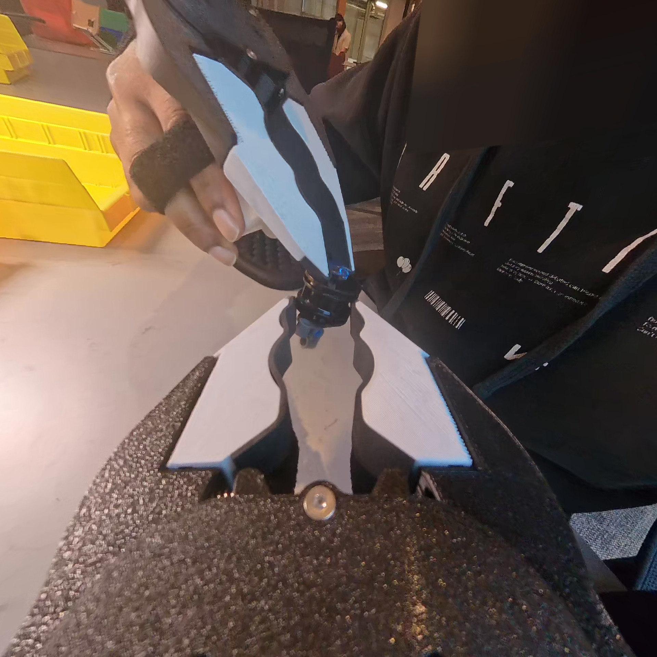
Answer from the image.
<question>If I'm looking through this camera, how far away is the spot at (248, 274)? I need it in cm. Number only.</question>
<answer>35.2</answer>
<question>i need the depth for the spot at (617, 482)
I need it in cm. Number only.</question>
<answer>18.2</answer>
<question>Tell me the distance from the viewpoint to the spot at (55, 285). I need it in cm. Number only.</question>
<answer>28.6</answer>
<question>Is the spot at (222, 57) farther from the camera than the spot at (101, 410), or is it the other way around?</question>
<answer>spot at (101, 410)</answer>
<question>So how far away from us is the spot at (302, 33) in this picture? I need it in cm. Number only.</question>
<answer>100.8</answer>
